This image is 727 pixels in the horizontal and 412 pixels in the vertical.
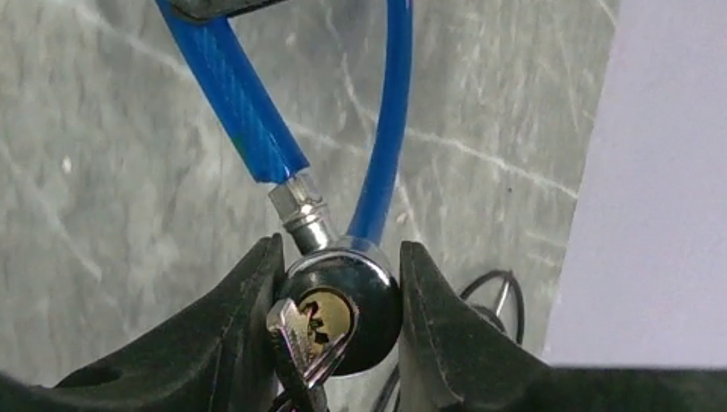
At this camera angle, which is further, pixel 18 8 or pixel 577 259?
pixel 577 259

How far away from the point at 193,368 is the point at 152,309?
8.21 inches

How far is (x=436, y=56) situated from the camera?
36.7 cm

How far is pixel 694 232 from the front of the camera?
527 millimetres

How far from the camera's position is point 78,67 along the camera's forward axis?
21.9 cm

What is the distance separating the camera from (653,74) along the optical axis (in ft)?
1.741

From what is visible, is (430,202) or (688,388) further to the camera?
(430,202)

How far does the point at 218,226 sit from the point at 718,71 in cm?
41.6

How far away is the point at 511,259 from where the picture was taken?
514mm

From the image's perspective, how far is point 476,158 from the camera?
1.412 ft

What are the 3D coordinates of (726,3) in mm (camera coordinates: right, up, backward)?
(277, 154, -489)

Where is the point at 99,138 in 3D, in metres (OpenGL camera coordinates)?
(-0.094, 0.024, -0.232)

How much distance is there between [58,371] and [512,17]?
0.324 metres

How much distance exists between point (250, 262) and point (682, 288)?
1.659 feet

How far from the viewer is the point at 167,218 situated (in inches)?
10.39

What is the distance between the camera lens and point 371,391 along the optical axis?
417 mm

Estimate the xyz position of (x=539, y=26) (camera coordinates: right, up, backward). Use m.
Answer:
(0.121, 0.124, -0.445)

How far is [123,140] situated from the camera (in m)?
0.240

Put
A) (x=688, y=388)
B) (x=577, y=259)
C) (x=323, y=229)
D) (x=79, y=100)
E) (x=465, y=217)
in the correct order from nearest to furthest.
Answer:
(x=688, y=388)
(x=323, y=229)
(x=79, y=100)
(x=465, y=217)
(x=577, y=259)

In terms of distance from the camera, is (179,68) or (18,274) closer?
(18,274)

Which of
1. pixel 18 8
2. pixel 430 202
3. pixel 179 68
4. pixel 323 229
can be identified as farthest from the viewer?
pixel 430 202

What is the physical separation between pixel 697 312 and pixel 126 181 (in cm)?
47.2
